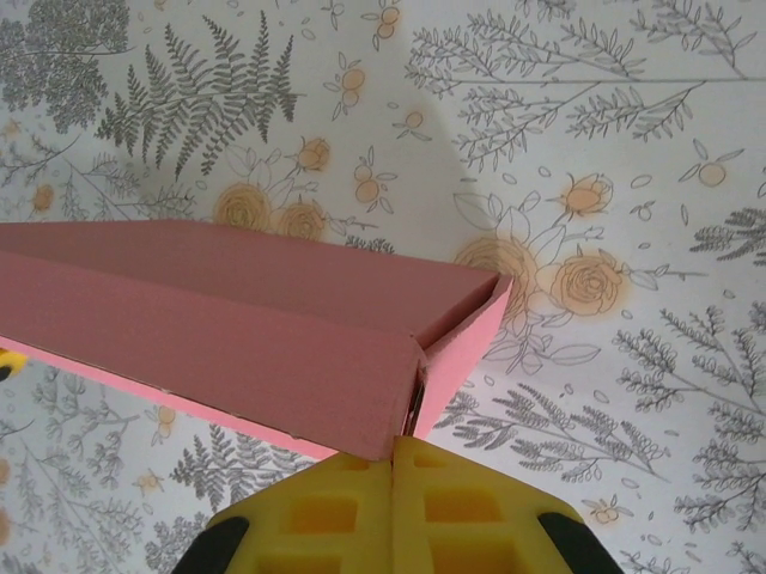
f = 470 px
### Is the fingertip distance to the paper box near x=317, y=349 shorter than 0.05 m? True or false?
true

